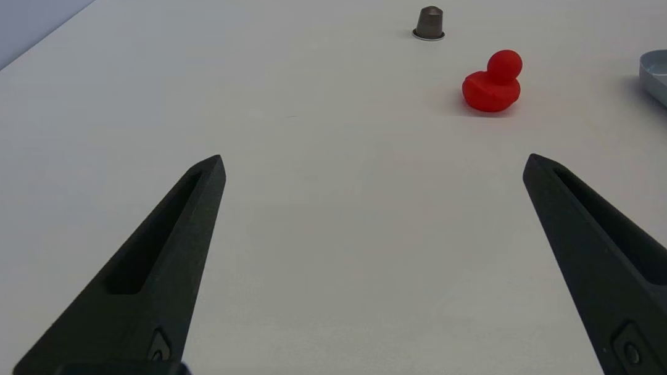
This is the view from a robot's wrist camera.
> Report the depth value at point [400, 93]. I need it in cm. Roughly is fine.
Relative to the camera, point [400, 93] sits at a depth of 35 centimetres.
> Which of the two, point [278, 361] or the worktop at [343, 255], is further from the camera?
Depth comparison of point [278, 361] and the worktop at [343, 255]: the farther is the worktop at [343, 255].
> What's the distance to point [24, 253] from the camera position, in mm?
From the lens, point [24, 253] is about 226 millimetres away.
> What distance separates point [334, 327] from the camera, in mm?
Relative to the camera, point [334, 327] sits at a depth of 189 millimetres.
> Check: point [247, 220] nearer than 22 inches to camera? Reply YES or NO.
YES
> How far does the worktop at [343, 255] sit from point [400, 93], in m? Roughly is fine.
The 3D distance between point [400, 93] and the worktop at [343, 255] comes to 0.19 metres.
